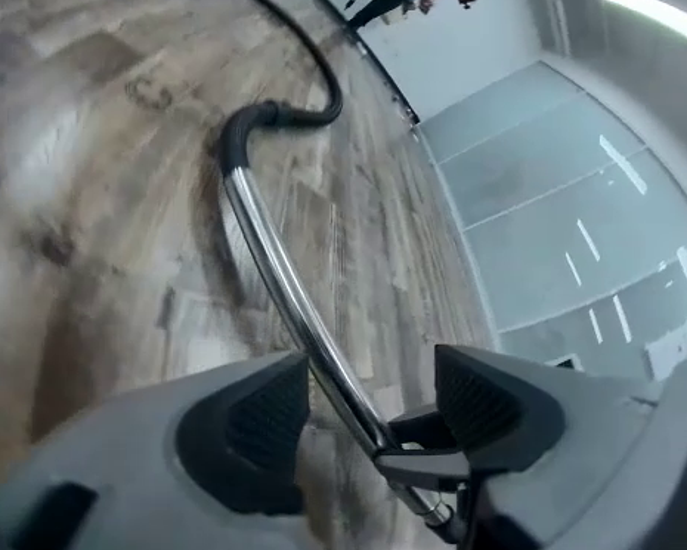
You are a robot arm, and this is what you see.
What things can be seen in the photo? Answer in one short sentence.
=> A metal tube with a black hose, a wood-look floor, glossy pale panels and two gripper fingers are in view.
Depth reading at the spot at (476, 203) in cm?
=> 209.9 centimetres
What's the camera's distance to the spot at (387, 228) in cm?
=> 61.3 centimetres
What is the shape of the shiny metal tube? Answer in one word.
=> Cylindrical
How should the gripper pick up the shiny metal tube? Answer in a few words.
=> Grip firmly around the tube
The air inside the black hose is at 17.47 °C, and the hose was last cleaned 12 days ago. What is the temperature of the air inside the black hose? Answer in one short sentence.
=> The air inside the black hose is at 17.47 °C.
